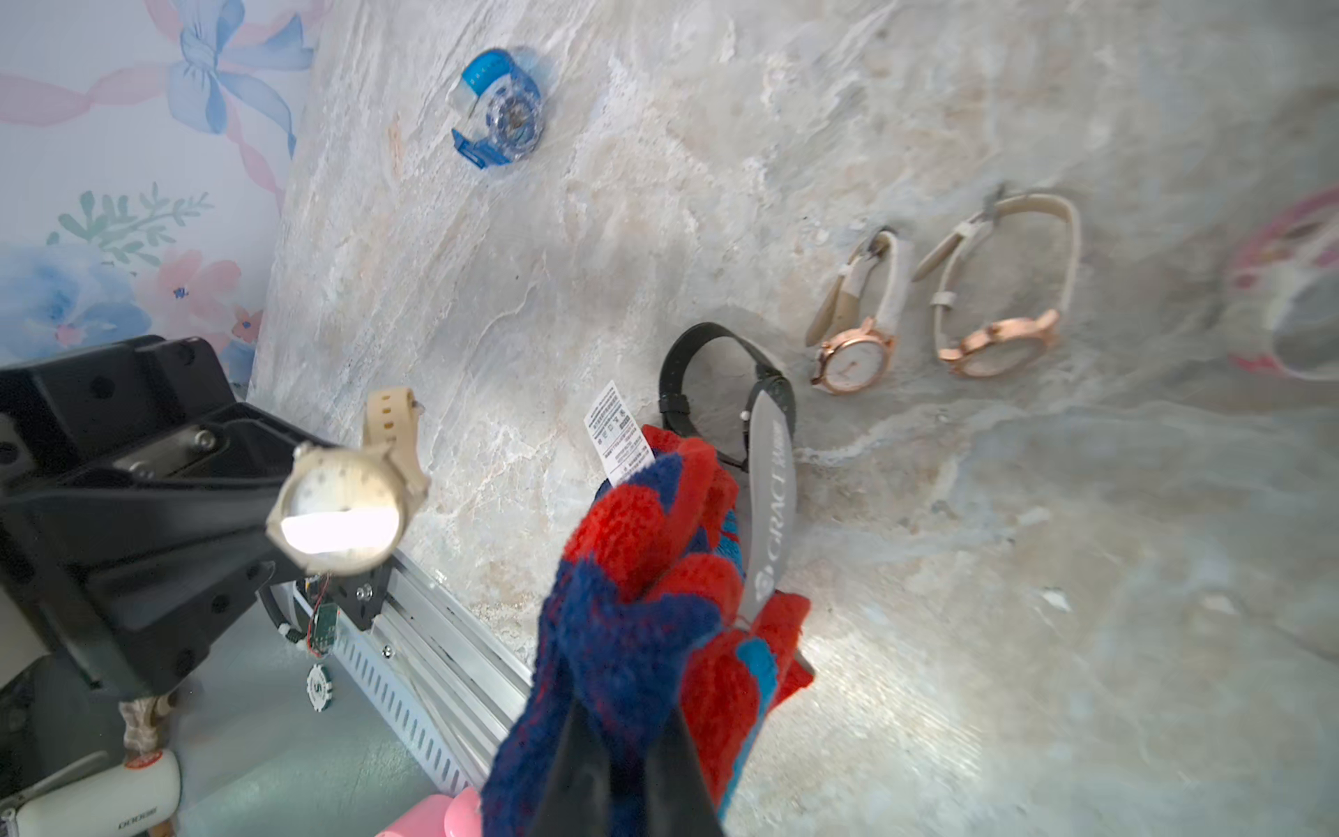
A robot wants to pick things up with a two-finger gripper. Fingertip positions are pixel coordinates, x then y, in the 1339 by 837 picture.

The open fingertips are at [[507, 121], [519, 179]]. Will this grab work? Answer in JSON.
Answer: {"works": true}

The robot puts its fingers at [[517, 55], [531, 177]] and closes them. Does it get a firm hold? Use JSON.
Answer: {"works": false, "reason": "blocked"}

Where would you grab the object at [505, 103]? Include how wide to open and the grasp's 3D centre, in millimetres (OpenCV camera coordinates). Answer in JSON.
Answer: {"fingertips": [[468, 173], [545, 82]], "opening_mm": 85, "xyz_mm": [-98, -194, 338]}

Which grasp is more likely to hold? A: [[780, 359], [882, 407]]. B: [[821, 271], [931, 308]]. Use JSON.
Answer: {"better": "B", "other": "slips"}

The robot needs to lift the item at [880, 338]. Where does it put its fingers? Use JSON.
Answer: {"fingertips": [[824, 405], [895, 222]]}

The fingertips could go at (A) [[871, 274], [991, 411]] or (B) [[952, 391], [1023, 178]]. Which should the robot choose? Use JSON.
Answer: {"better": "B", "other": "slips"}

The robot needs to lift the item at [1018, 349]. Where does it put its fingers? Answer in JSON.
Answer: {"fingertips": [[967, 398], [1019, 175]]}

